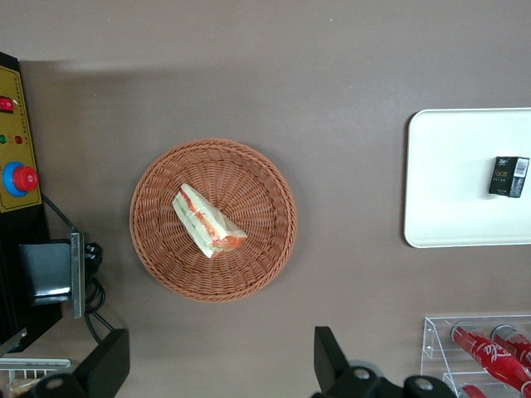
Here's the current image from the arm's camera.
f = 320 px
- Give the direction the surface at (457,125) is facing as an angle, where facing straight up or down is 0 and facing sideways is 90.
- 0°
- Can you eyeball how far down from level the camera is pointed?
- 82°
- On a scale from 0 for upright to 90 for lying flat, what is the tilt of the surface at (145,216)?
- 31°
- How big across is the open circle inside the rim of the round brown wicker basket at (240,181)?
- 0.274 metres
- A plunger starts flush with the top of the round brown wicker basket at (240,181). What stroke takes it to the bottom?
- 0.045 metres
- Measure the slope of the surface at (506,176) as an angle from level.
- 85°
